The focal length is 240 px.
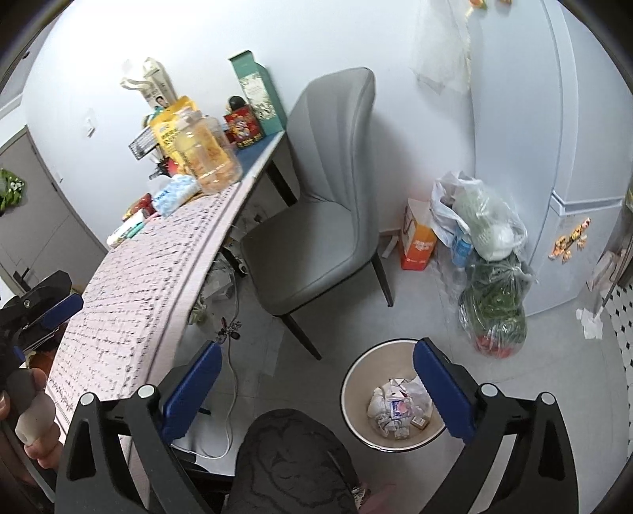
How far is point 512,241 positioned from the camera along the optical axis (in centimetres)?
54.7

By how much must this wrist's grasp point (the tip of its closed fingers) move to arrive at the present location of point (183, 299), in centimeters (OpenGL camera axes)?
(-18.5, -0.3, -17.0)

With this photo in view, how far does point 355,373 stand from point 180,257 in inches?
16.41

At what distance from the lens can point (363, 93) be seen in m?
0.420

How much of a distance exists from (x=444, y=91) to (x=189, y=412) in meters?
1.051

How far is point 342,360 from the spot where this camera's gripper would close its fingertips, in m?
0.869

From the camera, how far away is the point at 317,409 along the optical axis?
82.9 centimetres

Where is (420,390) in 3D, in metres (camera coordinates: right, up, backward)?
(0.282, -0.322, -0.560)

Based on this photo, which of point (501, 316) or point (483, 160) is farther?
point (483, 160)

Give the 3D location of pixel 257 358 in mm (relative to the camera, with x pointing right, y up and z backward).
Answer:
(-275, -405, -1063)

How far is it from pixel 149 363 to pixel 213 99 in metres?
0.968

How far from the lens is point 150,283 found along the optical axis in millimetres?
364

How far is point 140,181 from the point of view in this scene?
1.033m

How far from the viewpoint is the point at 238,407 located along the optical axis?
92.3cm

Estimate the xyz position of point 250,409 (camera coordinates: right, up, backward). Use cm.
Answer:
(-28.8, -60.0, -90.3)

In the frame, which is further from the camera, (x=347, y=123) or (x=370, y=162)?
(x=370, y=162)

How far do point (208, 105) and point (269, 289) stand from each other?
2.606ft

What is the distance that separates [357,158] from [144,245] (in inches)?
21.81

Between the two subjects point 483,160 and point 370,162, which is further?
point 483,160

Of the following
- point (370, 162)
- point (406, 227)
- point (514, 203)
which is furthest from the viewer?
point (406, 227)

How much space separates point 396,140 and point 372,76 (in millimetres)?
452

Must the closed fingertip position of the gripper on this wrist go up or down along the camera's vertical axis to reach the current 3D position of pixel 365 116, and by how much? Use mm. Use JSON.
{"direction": "up", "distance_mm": 372}

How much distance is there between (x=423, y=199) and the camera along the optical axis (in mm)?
1009

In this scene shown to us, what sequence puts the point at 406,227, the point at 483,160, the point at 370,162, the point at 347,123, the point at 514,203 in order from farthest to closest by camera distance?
the point at 406,227, the point at 483,160, the point at 514,203, the point at 370,162, the point at 347,123

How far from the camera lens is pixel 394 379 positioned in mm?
624

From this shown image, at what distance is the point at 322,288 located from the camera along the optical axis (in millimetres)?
668

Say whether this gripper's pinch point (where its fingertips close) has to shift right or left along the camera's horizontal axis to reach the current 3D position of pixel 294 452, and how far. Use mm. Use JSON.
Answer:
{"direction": "left", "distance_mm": 34}
